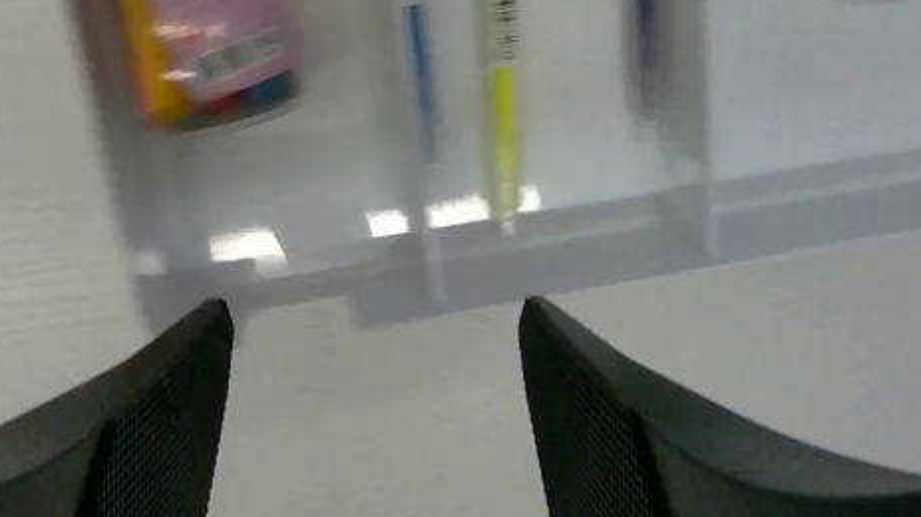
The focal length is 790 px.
How far are the fingers' ends from the tray located at x=528, y=249 (cm)? Digits only.
11.0
